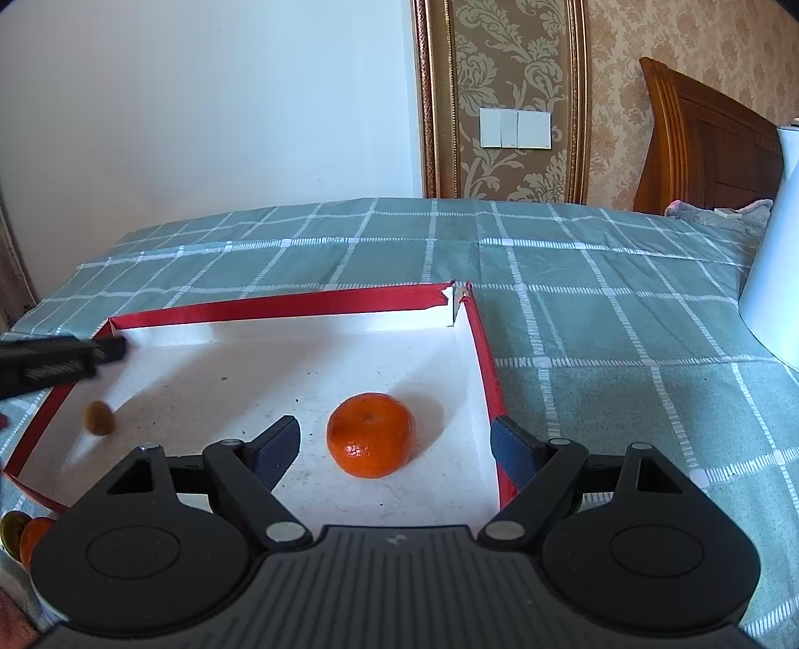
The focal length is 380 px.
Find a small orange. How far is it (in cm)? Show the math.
Location: (373, 429)
Edge pixels: (326, 435), (415, 435)
Size in pixels = 415 - 326 = 89 px
Real size: about 4.3 cm
Depth = focal length * real size / size in pixels = 380 * 4.3 / 89 = 18.4 cm
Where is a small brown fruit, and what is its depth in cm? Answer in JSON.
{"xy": [98, 418], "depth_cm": 19.4}
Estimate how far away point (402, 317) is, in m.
0.28
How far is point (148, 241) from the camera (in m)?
0.55
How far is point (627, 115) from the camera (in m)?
0.73
